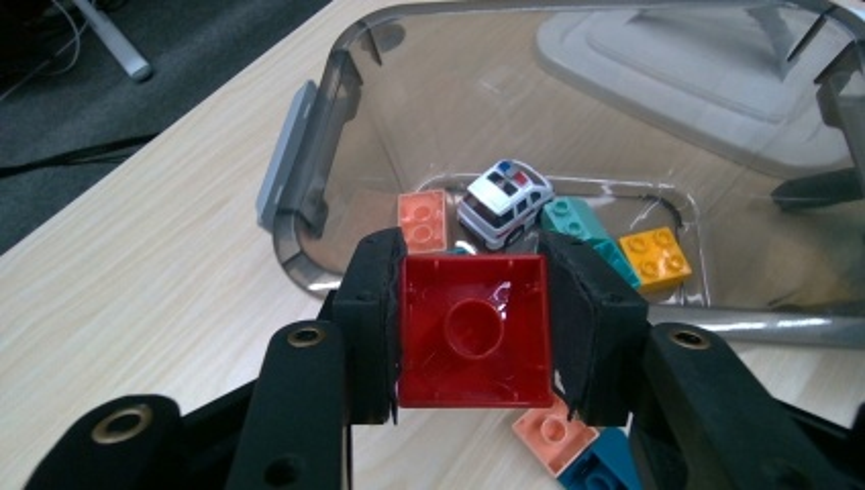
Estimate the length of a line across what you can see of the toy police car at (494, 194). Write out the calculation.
Real span: about 4.6 cm
Edge pixels: (475, 179), (529, 223)
Span in pixels = sqrt((529 - 475)^2 + (223 - 179)^2) = 70 px
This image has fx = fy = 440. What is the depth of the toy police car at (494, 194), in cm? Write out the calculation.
Depth = focal length * real span / span in pixels = 440 * 4.6 / 70 = 28.9 cm
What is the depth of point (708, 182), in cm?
30.4
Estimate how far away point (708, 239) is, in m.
0.286
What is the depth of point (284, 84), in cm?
40.9
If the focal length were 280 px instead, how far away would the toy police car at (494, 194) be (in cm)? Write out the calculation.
Depth = focal length * real span / span in pixels = 280 * 4.6 / 70 = 18.4 cm
